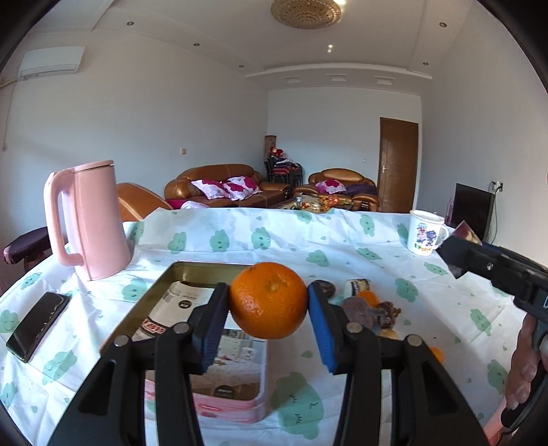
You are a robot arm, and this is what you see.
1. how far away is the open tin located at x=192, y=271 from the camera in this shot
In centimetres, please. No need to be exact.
About 30 cm.
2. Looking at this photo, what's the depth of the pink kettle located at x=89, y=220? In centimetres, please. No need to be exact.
About 27 cm.
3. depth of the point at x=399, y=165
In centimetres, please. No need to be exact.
About 366 cm.
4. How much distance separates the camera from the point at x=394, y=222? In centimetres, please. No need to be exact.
About 52 cm.
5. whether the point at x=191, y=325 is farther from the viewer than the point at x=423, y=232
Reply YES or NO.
NO.
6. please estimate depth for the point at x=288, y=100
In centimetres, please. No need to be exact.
About 422 cm.
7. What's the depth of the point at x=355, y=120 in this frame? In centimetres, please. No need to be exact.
About 376 cm.
